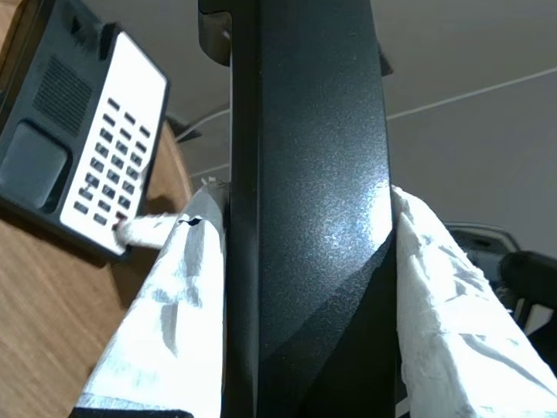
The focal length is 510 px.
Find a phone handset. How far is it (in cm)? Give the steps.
Position in the image: (309, 195)
Opposite edges: (231, 213), (390, 205)
Apparent span = √((390 − 231)² + (213 − 205)²) = 159 px
Real span ≈ 3.2 cm
Distance from the camera = focal length × real span / apparent span = 510 × 3.2 / 159 = 10.3 cm
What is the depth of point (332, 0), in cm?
11.1
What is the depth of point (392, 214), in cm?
10.1
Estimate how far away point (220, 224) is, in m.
0.099
